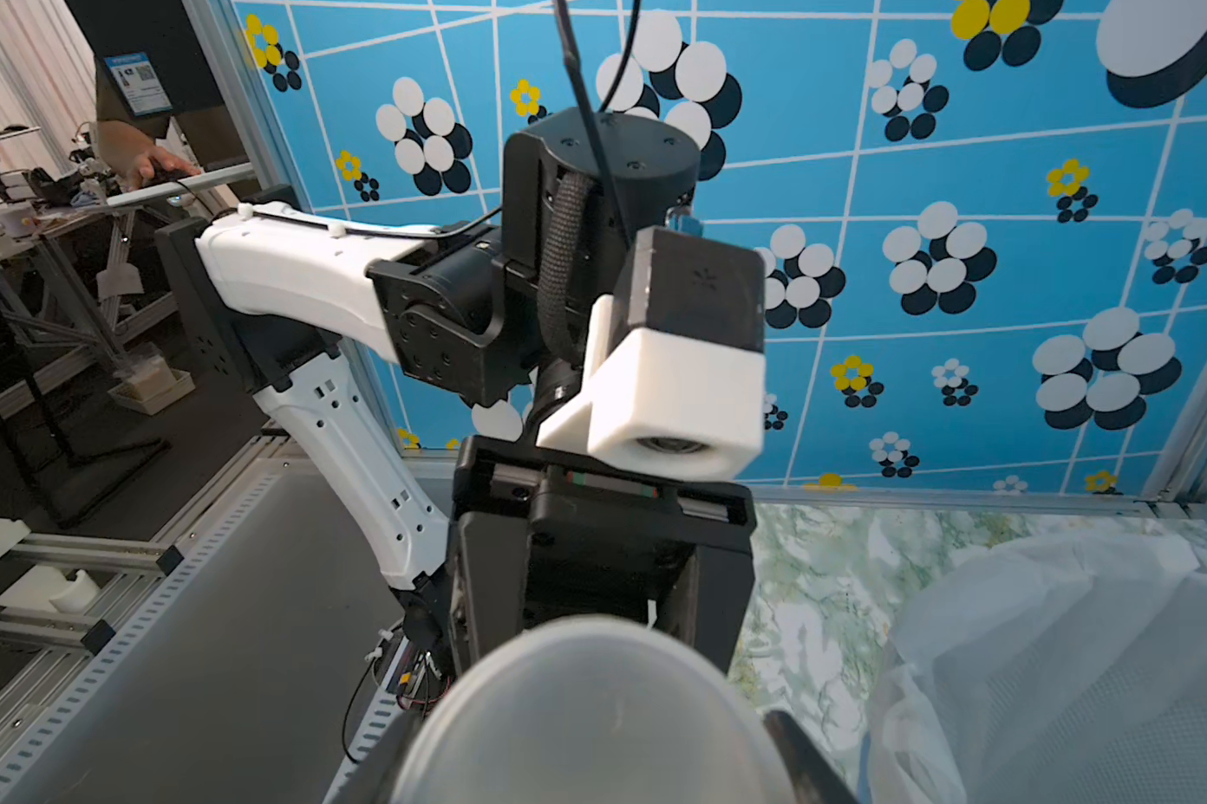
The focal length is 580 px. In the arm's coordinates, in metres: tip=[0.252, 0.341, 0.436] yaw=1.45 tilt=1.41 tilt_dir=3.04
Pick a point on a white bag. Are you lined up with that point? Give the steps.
White bag: pixel (1103, 715)
Going straight down, the gripper lands at: (577, 745)
Gap right in the picture ≈ 0.267 m
Gap up in the picture ≈ 0.125 m
Picture right, in the arm's axes = (cos(yaw), sin(yaw)) = (cos(1.45), sin(1.45)) = (0.121, 0.993)
Picture up, in the arm's axes = (-sin(yaw), cos(yaw)) = (-0.993, 0.121)
Move = gap right × picture right + gap up × picture up = 0.267 × (0.121, 0.993) + 0.125 × (-0.993, 0.121) = (-0.092, 0.280) m
Goal = tip + move = (0.252, 0.341) + (-0.092, 0.280) = (0.160, 0.621) m
Distance to move = √((-0.092)² + 0.280²) = 0.295 m
Lined up (within 0.02 m)? 0.295 ≥ 0.02, so no
